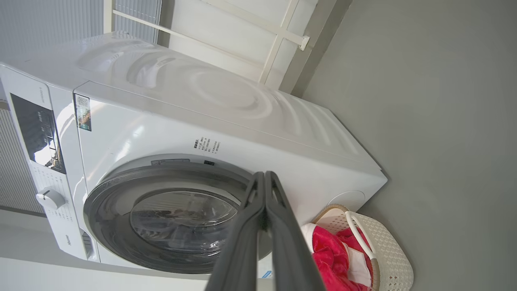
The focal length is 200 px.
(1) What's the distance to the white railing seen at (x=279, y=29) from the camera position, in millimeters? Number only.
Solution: 1077
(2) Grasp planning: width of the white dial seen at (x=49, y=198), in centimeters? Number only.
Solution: 5.4
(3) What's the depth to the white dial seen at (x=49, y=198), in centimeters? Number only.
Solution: 44.5
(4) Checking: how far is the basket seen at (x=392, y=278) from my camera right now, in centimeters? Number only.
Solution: 36.5
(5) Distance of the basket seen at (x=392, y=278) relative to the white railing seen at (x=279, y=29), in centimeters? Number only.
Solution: 114.2
